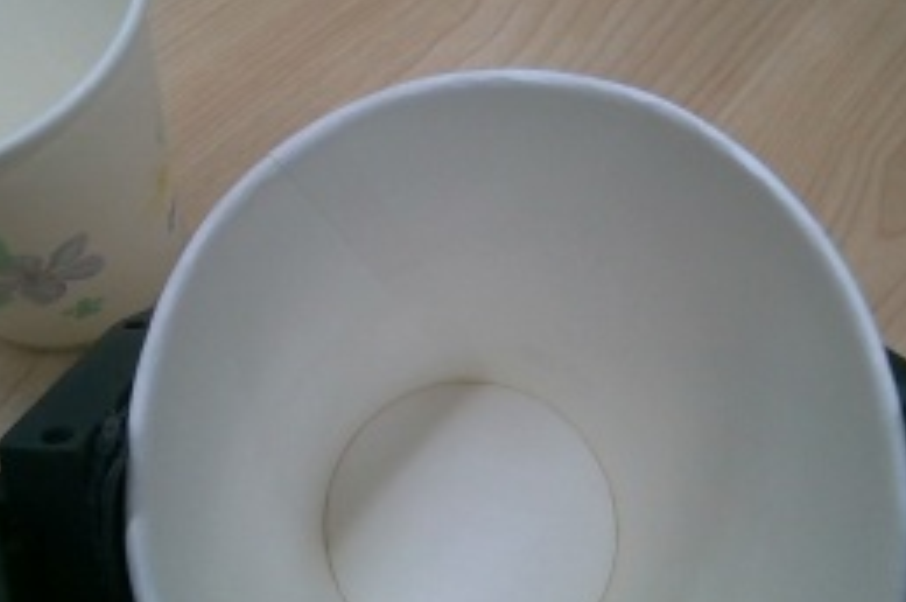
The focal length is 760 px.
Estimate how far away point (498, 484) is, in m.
0.129
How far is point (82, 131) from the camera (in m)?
0.107
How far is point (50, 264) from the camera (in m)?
0.131
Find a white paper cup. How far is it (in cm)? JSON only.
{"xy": [522, 516], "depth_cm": 12.6}
